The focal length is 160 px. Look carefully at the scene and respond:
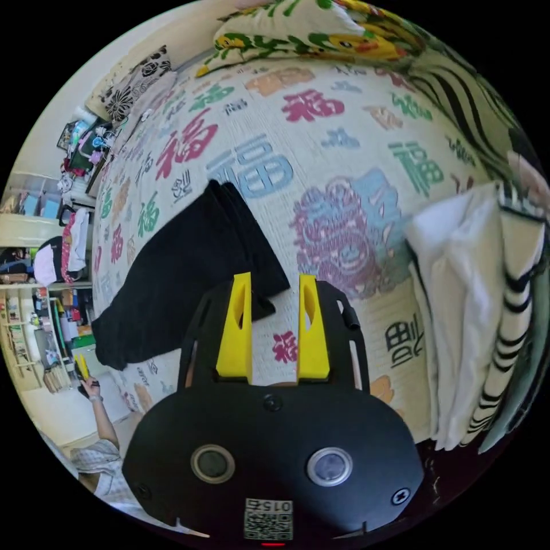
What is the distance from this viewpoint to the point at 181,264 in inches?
12.28

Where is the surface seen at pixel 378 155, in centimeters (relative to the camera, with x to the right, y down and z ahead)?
(18.0, -21.5, 20.0)

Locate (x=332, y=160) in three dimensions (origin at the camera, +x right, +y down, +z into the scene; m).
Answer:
(0.095, -0.200, 0.223)

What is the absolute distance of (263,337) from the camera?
266 millimetres

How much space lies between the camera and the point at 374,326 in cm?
21.1

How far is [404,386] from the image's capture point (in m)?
0.191

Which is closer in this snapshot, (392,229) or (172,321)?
(392,229)

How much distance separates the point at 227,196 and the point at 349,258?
24.1cm

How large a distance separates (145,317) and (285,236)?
43.9 centimetres

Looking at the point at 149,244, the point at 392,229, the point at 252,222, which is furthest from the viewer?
the point at 149,244

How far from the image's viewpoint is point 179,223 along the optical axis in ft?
1.033

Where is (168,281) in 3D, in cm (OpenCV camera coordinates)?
(-25.2, 0.8, 32.7)

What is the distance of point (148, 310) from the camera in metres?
0.358

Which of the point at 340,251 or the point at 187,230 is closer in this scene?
the point at 340,251

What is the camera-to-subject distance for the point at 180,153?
0.324 meters

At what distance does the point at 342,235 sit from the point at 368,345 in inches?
6.61

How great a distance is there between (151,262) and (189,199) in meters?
0.196

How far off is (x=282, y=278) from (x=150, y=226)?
15.58 inches

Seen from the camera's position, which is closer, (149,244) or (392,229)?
(392,229)

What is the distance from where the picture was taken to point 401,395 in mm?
193

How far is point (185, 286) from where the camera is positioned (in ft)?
1.015

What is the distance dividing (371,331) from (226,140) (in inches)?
18.82

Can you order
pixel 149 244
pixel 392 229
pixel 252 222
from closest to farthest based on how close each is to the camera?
pixel 392 229
pixel 252 222
pixel 149 244
